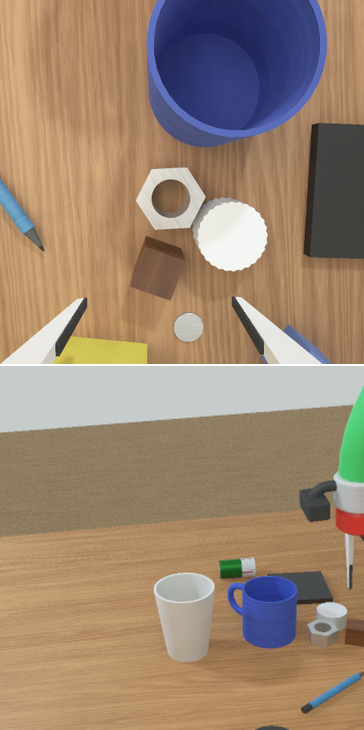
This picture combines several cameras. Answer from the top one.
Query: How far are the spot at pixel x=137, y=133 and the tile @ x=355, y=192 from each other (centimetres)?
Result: Approximately 15.5 centimetres.
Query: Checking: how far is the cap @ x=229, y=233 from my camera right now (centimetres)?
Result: That's 18.5 centimetres.
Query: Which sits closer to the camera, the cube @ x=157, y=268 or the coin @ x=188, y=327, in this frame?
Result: Looks like the cube.
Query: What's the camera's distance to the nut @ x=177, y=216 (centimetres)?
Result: 18.6 centimetres.
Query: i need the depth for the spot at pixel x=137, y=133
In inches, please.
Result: I'd say 7.8 inches.
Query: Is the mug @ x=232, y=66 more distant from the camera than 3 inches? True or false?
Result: True
